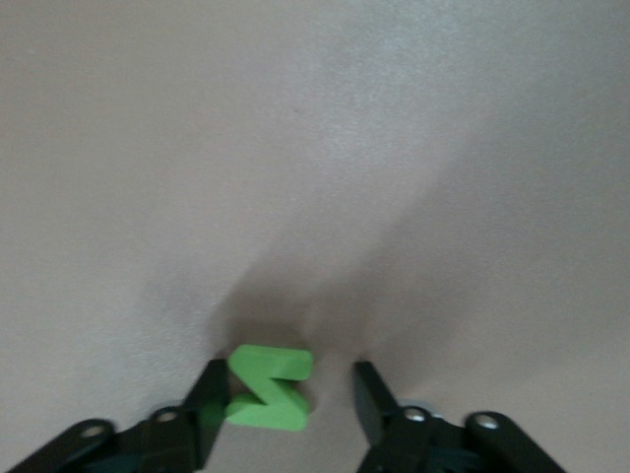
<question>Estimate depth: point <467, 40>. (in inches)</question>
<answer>6 inches</answer>
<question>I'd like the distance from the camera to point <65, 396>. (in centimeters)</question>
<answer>16 centimeters</answer>
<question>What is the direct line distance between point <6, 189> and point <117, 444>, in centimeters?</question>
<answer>12 centimeters</answer>
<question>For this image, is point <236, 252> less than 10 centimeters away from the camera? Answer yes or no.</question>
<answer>no</answer>
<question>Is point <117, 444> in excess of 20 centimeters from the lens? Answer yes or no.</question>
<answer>no</answer>
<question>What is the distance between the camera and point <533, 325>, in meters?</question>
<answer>0.15 meters</answer>
